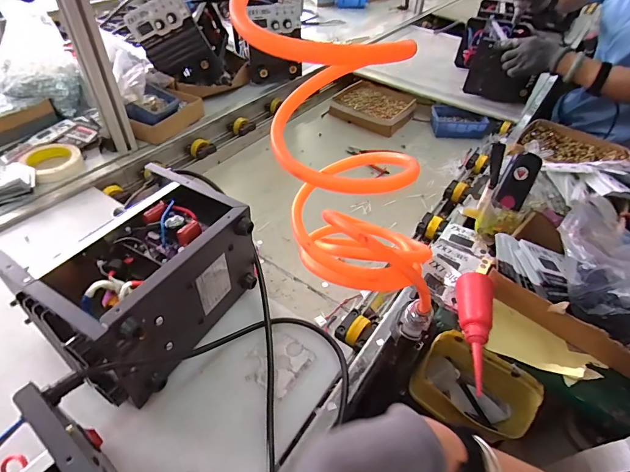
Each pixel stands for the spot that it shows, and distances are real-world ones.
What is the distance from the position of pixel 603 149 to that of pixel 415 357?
26.80 inches

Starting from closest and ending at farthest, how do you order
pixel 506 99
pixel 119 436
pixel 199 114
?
pixel 119 436
pixel 199 114
pixel 506 99

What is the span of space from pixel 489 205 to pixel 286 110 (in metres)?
0.497

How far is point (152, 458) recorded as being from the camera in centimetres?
39.7

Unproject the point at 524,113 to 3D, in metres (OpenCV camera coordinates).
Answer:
(0.587, -0.343, 1.050)

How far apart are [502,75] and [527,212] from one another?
23.26 inches

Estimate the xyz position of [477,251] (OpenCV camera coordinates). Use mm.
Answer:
(276, 26, 638)

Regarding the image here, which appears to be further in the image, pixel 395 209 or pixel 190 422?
pixel 395 209

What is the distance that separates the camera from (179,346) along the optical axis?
464 mm

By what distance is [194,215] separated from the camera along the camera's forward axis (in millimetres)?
498

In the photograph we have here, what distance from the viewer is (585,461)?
0.471m

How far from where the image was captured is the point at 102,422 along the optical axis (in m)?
0.423

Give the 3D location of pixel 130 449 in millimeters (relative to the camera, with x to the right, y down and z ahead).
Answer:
(-197, 229, 401)

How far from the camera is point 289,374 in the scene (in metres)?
0.479

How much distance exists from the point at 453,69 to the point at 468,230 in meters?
0.659

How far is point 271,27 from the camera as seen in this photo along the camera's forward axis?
973 millimetres

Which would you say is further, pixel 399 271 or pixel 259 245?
pixel 259 245

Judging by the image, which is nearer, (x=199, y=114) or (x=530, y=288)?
(x=530, y=288)

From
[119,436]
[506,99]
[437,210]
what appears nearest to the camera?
[119,436]

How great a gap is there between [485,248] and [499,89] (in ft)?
2.141

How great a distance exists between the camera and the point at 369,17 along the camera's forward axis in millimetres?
1598

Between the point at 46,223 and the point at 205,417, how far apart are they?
0.473 m

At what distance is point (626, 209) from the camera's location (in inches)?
26.39
